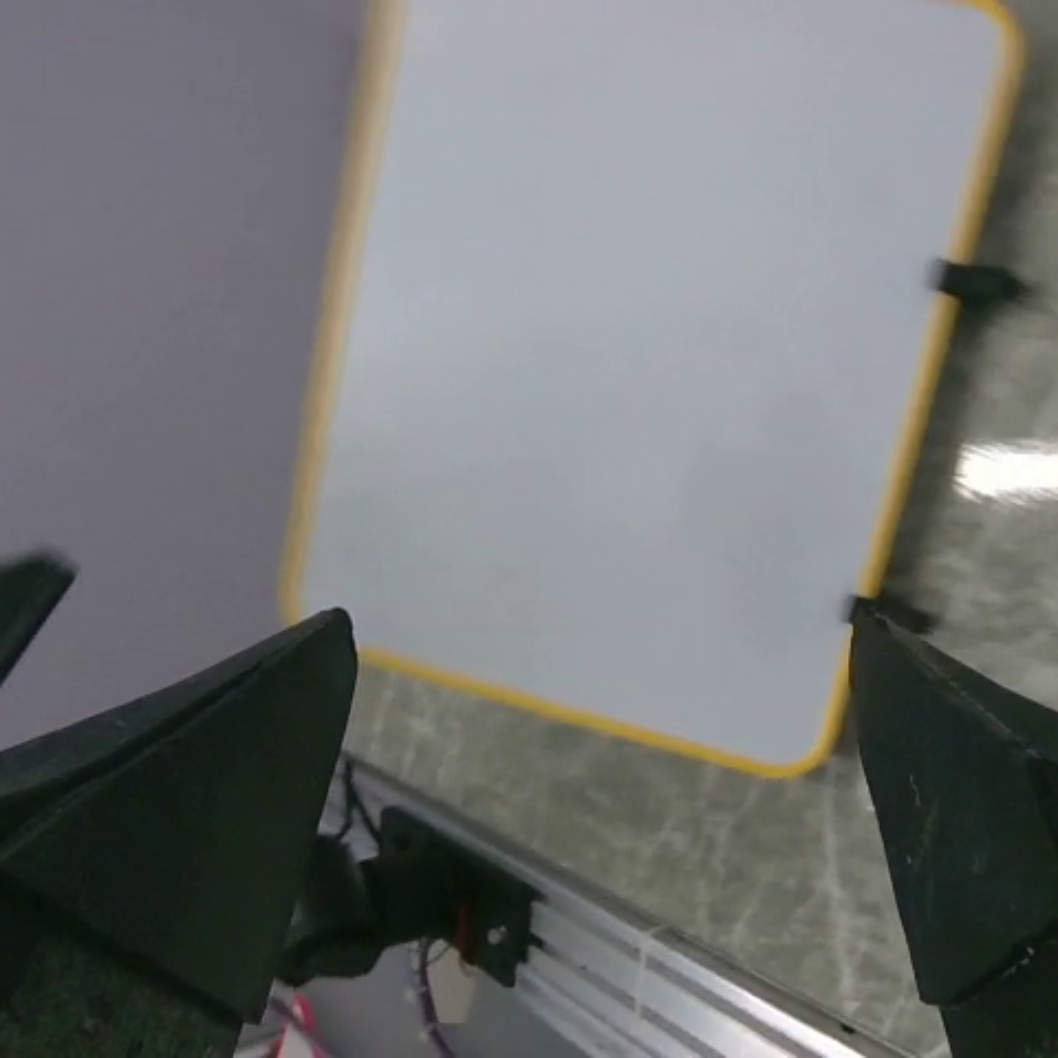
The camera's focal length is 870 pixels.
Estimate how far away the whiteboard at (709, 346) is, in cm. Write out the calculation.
Actual size ≈ 29.1 cm
Edge pixels: (333, 250), (927, 402)
Size in the image = √((927 − 333)² + (402 − 250)²) = 613 px
Depth = focal length × actual size / size in the image = 870 × 29.1 / 613 = 41.3 cm
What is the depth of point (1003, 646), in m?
0.365
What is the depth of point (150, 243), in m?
0.758
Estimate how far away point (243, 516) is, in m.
0.818
